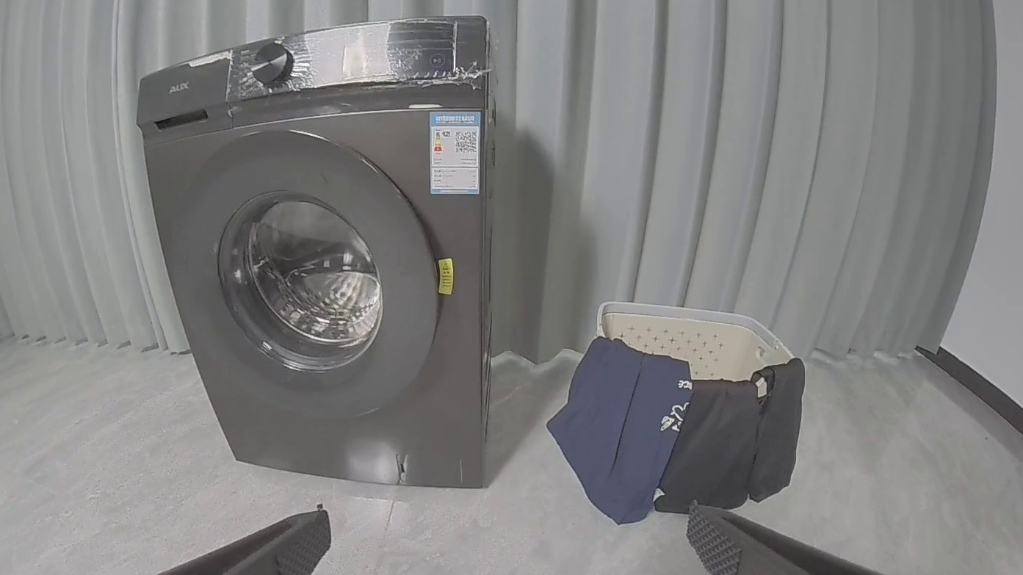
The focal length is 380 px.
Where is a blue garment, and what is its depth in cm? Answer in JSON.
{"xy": [616, 427], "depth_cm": 60.9}
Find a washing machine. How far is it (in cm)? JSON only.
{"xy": [318, 165], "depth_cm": 45.5}
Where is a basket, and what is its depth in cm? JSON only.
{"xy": [724, 345], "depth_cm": 81.4}
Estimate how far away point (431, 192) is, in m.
0.50
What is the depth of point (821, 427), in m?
0.93
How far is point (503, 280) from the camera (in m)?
1.15
